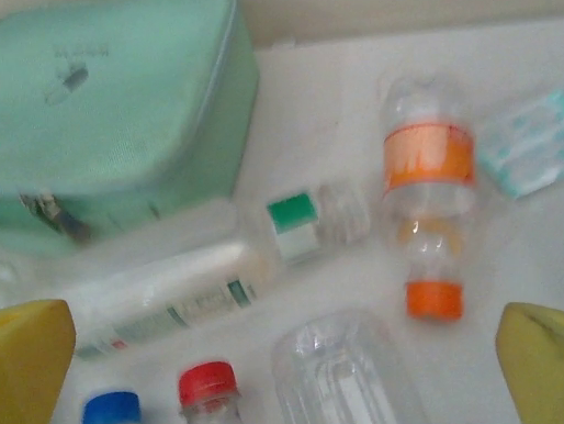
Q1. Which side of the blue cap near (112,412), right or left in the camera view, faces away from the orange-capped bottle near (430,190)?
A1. left

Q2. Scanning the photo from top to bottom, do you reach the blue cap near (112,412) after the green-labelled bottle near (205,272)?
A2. yes

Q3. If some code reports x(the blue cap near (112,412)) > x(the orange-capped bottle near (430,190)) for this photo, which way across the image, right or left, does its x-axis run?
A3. left

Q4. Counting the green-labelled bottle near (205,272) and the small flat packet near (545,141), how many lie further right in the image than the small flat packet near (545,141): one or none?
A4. none

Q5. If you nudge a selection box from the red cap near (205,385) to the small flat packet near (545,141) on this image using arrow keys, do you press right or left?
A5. right

